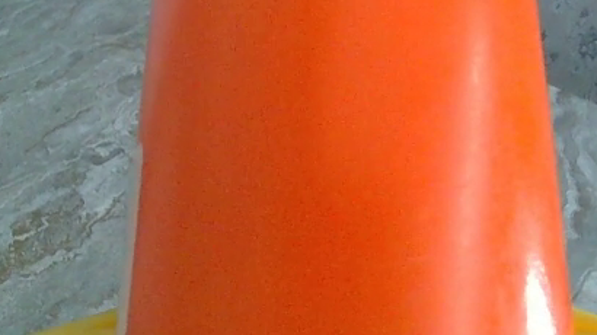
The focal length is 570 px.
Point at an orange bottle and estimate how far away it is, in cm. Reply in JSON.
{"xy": [350, 290], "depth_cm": 5.2}
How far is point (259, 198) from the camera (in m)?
0.055
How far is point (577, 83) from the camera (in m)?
0.711
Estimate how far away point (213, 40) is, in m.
0.062
